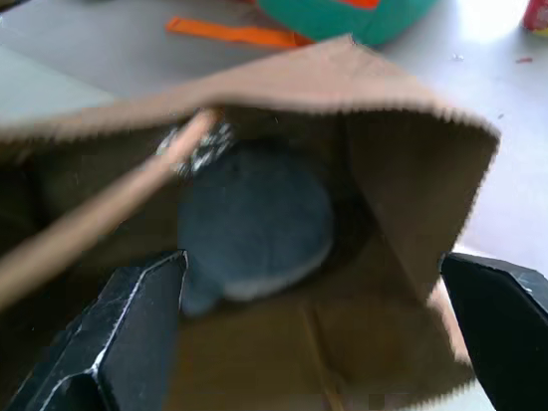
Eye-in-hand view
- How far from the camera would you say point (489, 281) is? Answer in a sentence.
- It's roughly 3.1 inches from the lens.
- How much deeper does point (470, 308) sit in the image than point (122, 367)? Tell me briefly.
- 1.0 inches more distance.
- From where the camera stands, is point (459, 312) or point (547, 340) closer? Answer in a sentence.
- Point (547, 340) is closest.
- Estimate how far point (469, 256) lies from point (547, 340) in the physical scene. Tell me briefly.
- Around 1.3 inches, point to point.
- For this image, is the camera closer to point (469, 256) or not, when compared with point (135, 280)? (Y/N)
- N.
